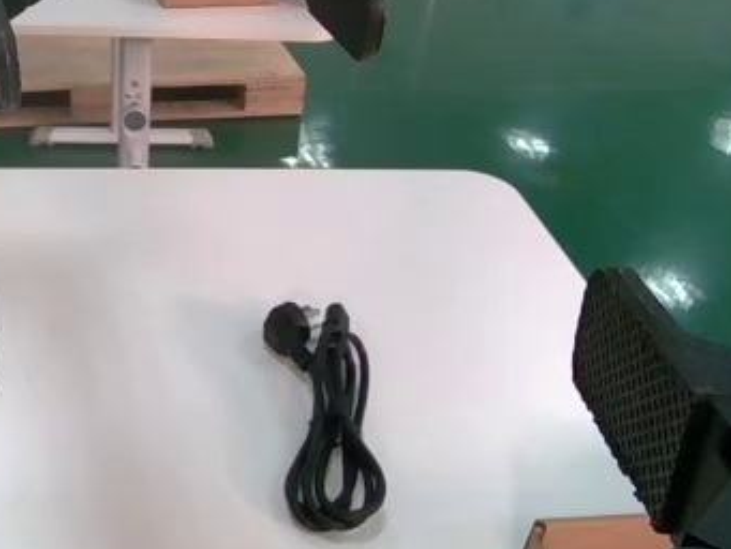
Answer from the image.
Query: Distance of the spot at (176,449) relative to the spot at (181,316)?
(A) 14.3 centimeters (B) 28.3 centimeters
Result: (A)
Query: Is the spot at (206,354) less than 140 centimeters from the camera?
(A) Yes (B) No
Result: (A)
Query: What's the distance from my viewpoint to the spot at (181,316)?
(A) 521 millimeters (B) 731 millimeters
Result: (B)
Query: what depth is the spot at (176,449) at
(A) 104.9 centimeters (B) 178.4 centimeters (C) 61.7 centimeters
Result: (C)
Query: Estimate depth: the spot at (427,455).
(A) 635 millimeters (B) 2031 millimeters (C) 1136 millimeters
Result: (A)
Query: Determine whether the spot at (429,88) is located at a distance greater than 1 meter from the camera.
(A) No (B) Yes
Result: (B)
